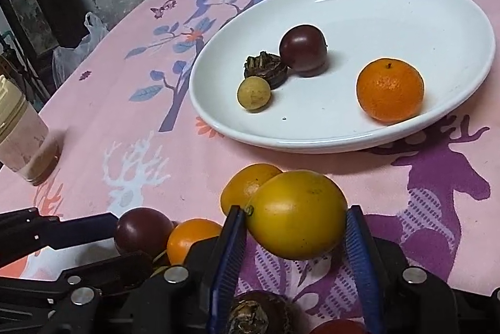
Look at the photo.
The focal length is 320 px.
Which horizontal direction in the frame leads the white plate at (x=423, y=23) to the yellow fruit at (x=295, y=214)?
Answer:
Left.
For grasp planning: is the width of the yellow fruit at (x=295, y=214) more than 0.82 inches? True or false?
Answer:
True.
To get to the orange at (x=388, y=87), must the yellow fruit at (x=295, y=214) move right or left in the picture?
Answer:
Right.
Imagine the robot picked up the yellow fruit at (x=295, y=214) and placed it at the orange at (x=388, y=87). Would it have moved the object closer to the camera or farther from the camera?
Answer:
Farther.
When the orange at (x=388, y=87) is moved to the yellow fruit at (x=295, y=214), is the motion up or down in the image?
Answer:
Down.
